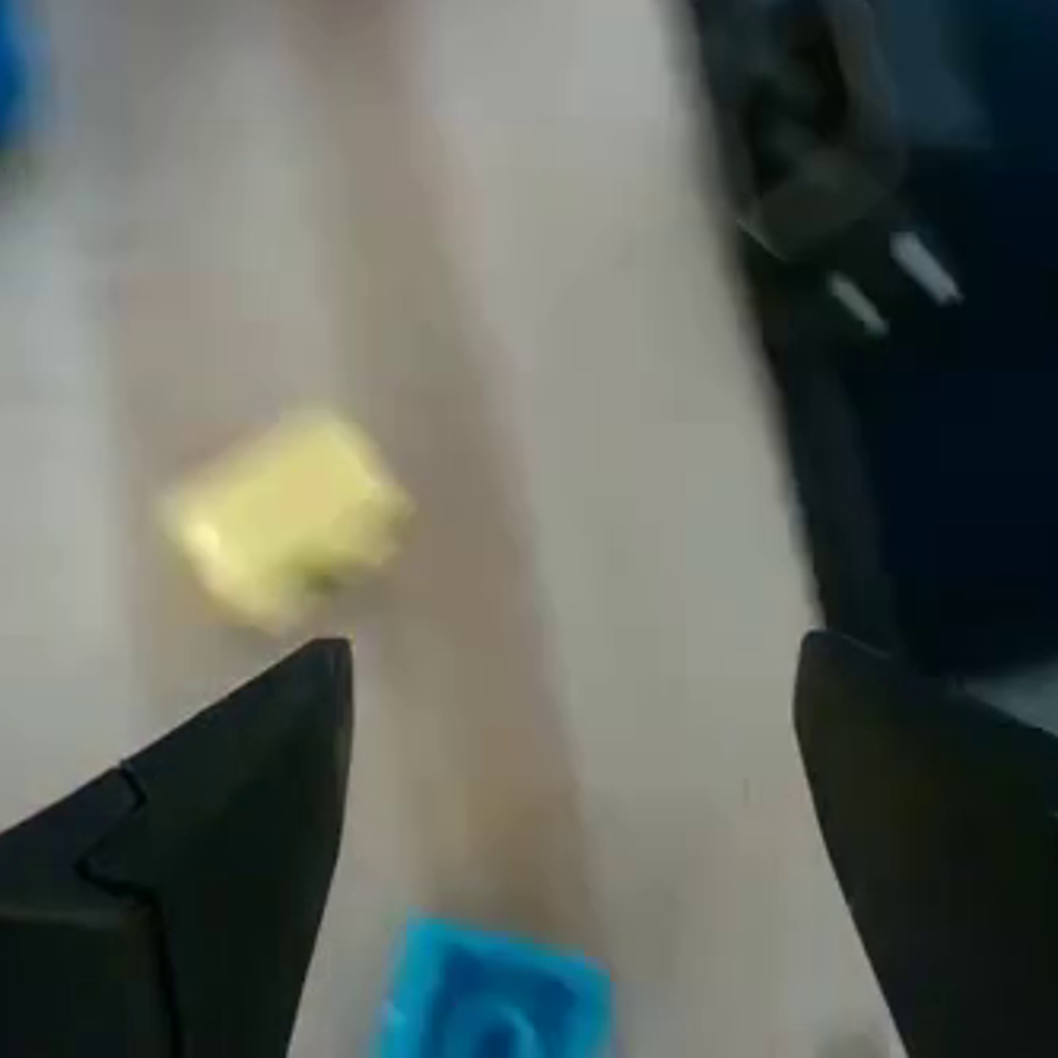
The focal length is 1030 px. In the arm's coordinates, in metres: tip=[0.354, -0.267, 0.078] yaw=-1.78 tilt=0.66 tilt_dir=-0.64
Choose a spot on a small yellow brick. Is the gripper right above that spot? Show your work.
Small yellow brick: pixel (287, 513)
Spot straight below the gripper: (405, 709)
Error right in the image ≈ -0.026 m
Error up in the image ≈ 0.028 m
Image right, in the arm's axes = (cos(yaw), sin(yaw)) = (cos(-1.78), sin(-1.78)) = (-0.208, -0.978)
Image up, in the arm's axes = (-sin(yaw), cos(yaw)) = (0.978, -0.208)
Move = error right × image right + error up × image up = -0.026 × (-0.208, -0.978) + 0.028 × (0.978, -0.208) = (0.033, 0.020) m
New position = tip + move = (0.354, -0.267) + (0.033, 0.020) = (0.387, -0.247) m
Length of the move = √(0.033² + 0.020²) = 0.039 m
Lined up (within 0.02 m)? 0.039 ≥ 0.02, so no
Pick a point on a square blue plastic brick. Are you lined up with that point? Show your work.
Square blue plastic brick: pixel (500, 996)
Spot straight below the gripper: (405, 709)
Error right in the image ≈ 0.012 m
Error up in the image ≈ -0.045 m
Image right, in the arm's axes = (cos(yaw), sin(yaw)) = (cos(-1.78), sin(-1.78)) = (-0.208, -0.978)
Image up, in the arm's axes = (-sin(yaw), cos(yaw)) = (0.978, -0.208)
Move = error right × image right + error up × image up = 0.012 × (-0.208, -0.978) + (-0.045) × (0.978, -0.208) = (-0.047, -0.002) m
New position = tip + move = (0.354, -0.267) + (-0.047, -0.002) = (0.307, -0.269) m
Length of the move = √((-0.047)² + (-0.002)²) = 0.047 m
Lined up (within 0.02 m)? 0.047 ≥ 0.02, so no
